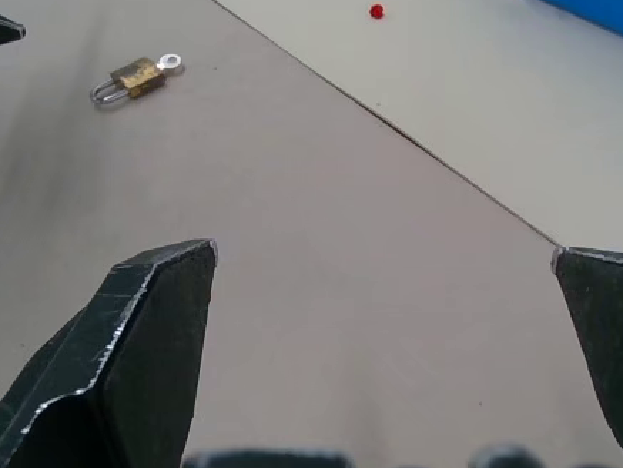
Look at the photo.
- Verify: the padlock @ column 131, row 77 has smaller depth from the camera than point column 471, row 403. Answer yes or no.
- No.
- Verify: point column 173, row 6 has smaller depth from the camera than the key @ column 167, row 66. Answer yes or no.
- No.
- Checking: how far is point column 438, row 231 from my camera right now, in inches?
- Estimated at 10.1 in.
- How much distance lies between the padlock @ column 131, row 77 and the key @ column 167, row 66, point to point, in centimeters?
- Estimated: 2.7 cm.
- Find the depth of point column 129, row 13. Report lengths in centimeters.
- Point column 129, row 13 sits about 41.4 cm away.
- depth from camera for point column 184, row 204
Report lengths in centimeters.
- Its depth is about 27.8 cm.
